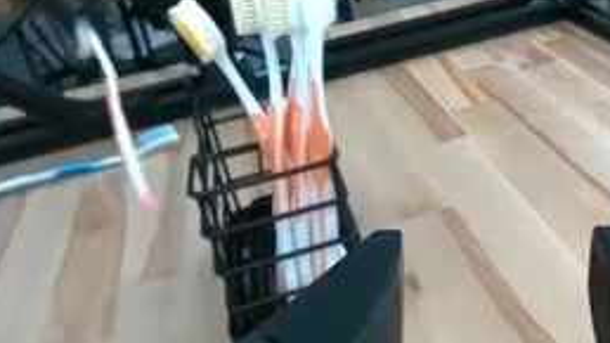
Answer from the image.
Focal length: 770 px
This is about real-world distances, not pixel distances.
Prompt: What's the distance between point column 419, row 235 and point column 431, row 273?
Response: 43 mm.

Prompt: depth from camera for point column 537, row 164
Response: 521 mm.

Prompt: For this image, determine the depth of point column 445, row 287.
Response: 426 mm.

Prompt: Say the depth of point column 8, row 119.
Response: 812 mm.

